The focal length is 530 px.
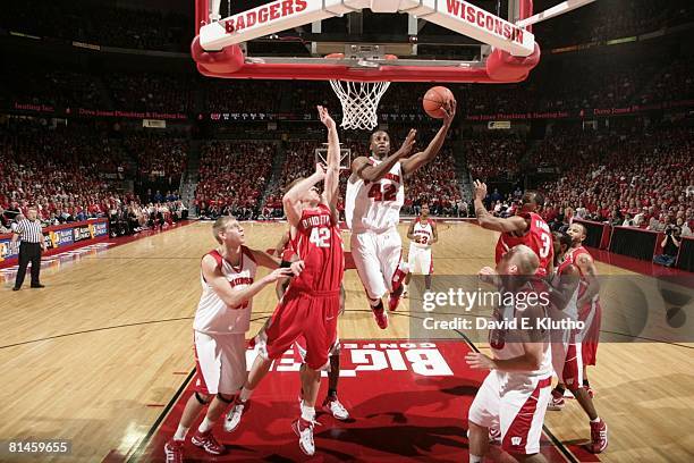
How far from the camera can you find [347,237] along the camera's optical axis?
19516mm

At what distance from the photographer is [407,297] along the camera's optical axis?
32.7 ft

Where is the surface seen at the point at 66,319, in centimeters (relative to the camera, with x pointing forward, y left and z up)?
(834, 444, -139)

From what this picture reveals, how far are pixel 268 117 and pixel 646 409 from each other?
96.8ft

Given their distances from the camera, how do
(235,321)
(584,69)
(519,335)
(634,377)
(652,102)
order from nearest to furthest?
(519,335)
(235,321)
(634,377)
(652,102)
(584,69)

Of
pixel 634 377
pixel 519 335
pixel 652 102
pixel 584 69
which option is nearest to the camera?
pixel 519 335

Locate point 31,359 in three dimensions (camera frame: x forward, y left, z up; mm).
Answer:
(6457, 3869, -1563)

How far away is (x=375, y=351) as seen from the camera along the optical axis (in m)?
6.71

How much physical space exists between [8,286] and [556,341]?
416 inches

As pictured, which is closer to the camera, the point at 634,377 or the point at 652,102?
the point at 634,377

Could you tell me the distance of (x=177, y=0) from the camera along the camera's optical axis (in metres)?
33.7

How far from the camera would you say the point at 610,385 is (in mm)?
5762

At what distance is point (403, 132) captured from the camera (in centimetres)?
3434

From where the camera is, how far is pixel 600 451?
426 cm

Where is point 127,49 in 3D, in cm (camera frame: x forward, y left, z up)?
(3050, 1270, 1053)

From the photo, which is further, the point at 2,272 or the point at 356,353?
the point at 2,272

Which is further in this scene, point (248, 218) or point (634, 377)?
point (248, 218)

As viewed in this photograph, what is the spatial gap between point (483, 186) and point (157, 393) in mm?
3826

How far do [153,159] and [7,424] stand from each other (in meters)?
28.9

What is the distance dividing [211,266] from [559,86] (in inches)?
1346

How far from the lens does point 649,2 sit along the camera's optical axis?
95.2 ft

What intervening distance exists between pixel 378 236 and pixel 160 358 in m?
3.40

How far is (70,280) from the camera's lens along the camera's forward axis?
1145 centimetres
